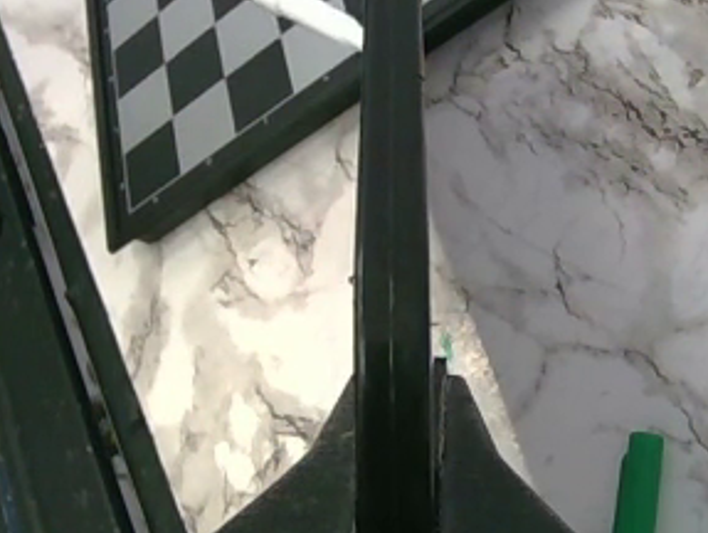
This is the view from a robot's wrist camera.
how far away is the surface at (x=304, y=107) from the camera in this shot
(in centimeters) Format: JSON
=> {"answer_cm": 42.2}
The surface at (x=477, y=287) is less than 90cm from camera, true? Format: JSON
=> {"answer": true}
Give the depth of the surface at (x=563, y=275) relative to the camera. (in centimeters) Format: JSON
=> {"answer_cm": 33.9}
Tell me: the surface at (x=139, y=262) or the surface at (x=578, y=117), which is nearer the camera? Format: JSON
=> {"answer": "surface at (x=578, y=117)"}
What's the length of the vector from the surface at (x=223, y=418) to the surface at (x=139, y=262), in centimeters? Format: JSON
=> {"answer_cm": 11.0}
Which object, the surface at (x=223, y=418) or the surface at (x=640, y=326), has more distance to the camera? Format: JSON
=> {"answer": "surface at (x=223, y=418)"}
How far apart, point to point, are the surface at (x=304, y=107) and the surface at (x=578, y=117), in centimeters? Format: JSON
=> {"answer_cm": 12.4}
